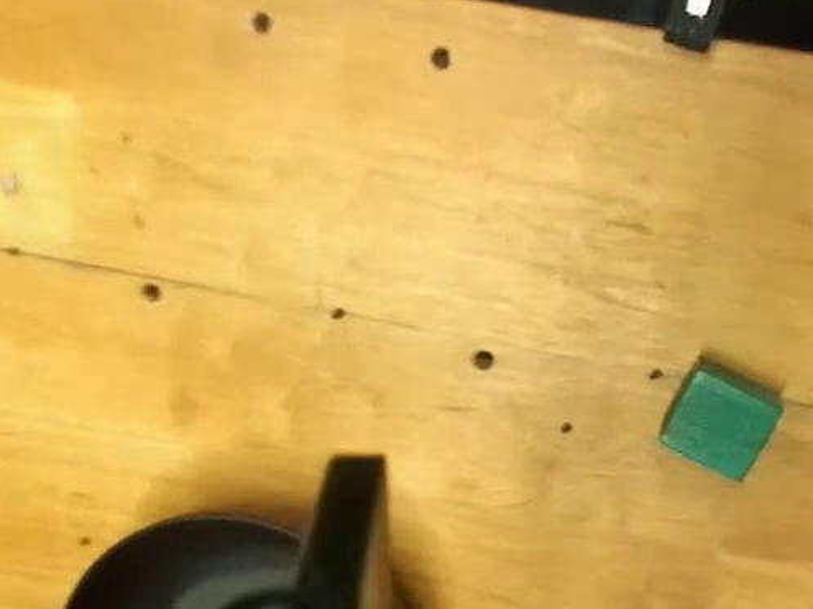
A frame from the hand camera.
Query: How wide should I open the fingers to get around the small teal-green cube @ (728, 411)? No need to be exact.
Result: 4 cm
Query: Please report the distance between the lens and the small teal-green cube @ (728, 411). No need to be exact.
Result: 50 cm
